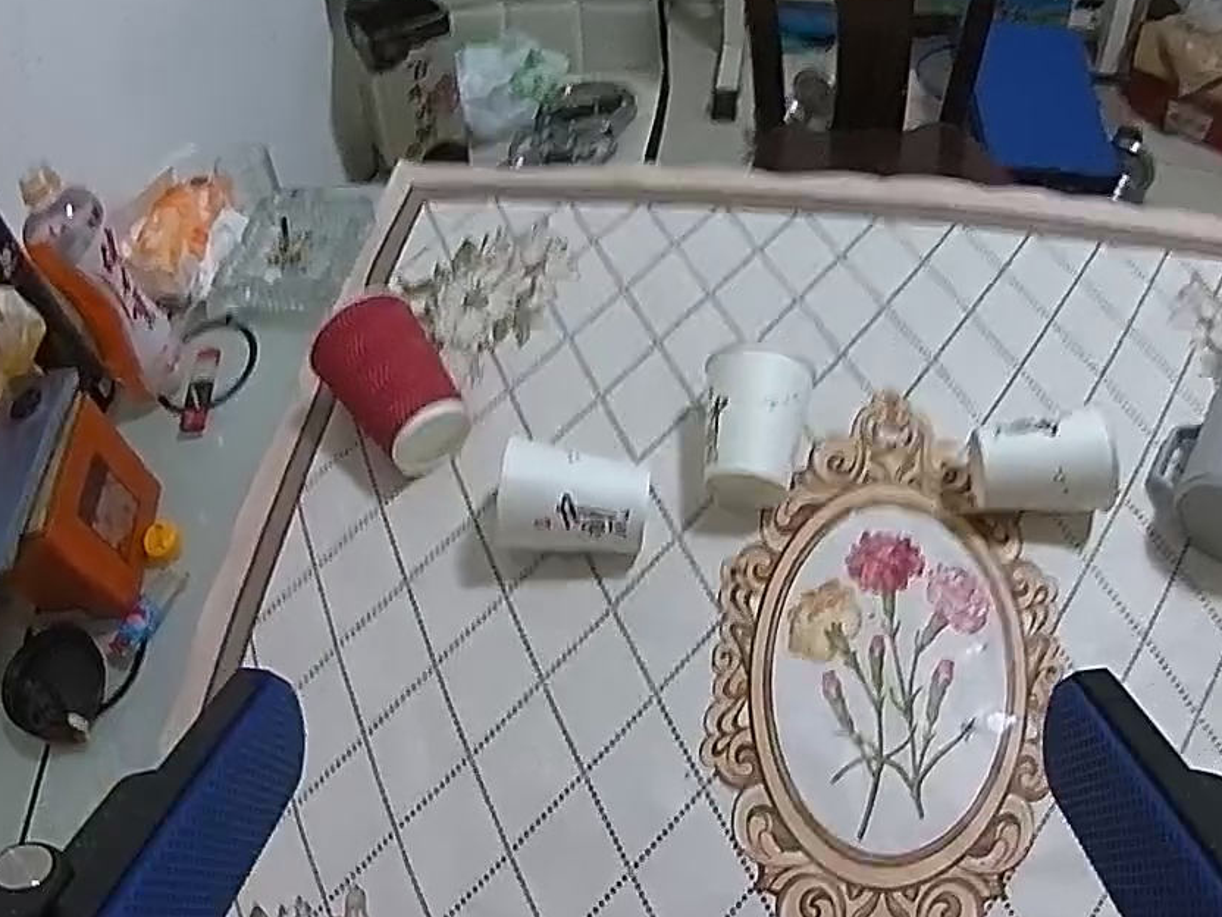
Suppose the frame gets spun around a half turn. Would the oval flower medallion then be to the left or right of the red paper cup located at column 387, row 382?
left

If a person looks straight into the lens, is the red paper cup located at column 387, row 382 on their left side relative to the oval flower medallion?
no

Sliding a ruler held flat across the picture from its top edge downward, which of the oval flower medallion or the red paper cup located at column 387, row 382 does the ruler reach first?
the red paper cup

Plotting raw top-origin pixel (x, y) centers on a standard y-up chart, which point sits nearer the chart's top, the white printed cup located at column 569, row 498 or the oval flower medallion?
the oval flower medallion

